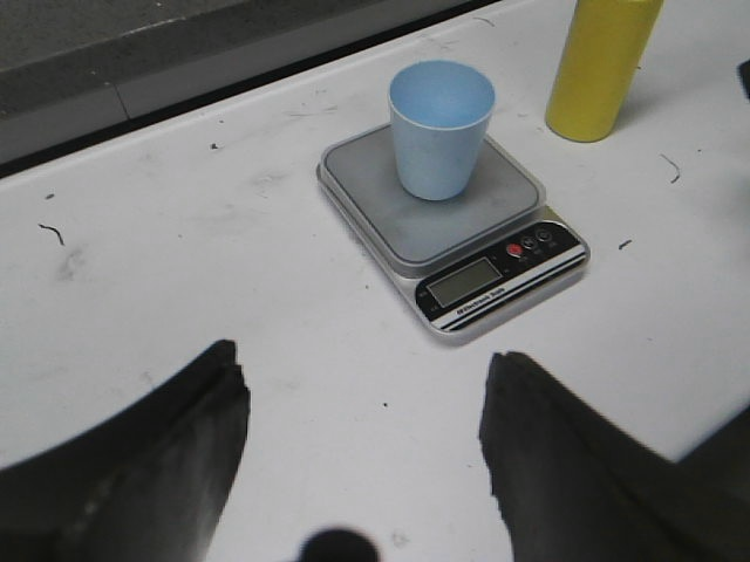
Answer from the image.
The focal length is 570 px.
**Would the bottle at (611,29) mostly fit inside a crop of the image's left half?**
no

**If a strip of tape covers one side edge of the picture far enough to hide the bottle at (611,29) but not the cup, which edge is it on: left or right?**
right

